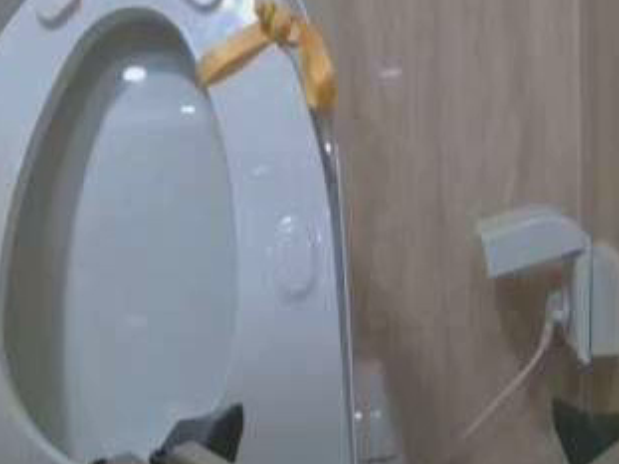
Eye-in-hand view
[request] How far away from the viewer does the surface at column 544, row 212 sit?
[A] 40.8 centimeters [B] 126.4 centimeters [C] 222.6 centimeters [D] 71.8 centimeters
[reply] [D] 71.8 centimeters
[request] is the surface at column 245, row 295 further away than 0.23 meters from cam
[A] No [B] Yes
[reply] [B] Yes
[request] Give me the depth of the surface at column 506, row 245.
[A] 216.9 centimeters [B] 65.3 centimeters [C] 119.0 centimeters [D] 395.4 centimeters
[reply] [B] 65.3 centimeters
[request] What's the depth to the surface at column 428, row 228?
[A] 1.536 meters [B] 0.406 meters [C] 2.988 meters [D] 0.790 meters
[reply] [D] 0.790 meters
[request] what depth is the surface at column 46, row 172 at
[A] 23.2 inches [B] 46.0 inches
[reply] [A] 23.2 inches
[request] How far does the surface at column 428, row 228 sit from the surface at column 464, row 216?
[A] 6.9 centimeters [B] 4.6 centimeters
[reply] [B] 4.6 centimeters
